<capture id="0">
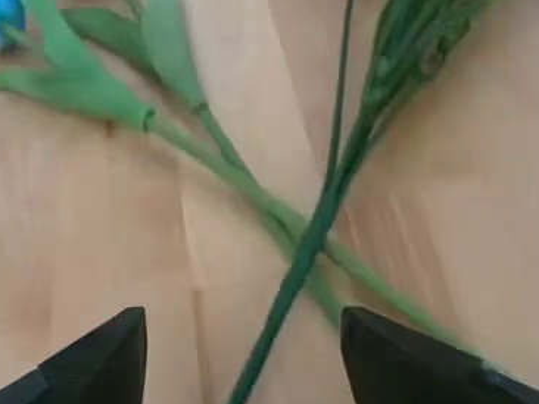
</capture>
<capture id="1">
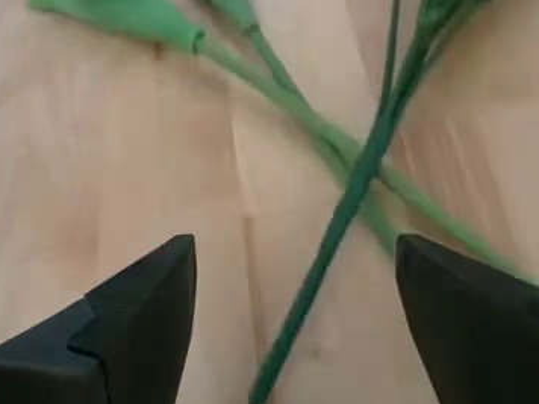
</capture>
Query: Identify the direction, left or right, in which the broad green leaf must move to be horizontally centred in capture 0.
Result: right
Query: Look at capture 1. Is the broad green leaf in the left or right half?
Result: left
